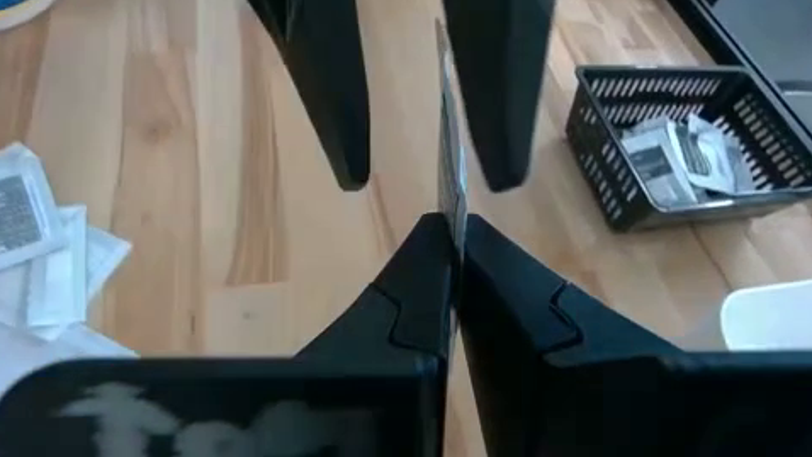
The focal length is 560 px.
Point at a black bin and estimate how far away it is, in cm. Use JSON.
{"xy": [625, 94], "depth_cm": 38.9}
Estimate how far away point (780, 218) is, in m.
0.40
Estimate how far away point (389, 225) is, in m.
0.31
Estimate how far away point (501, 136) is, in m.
0.11
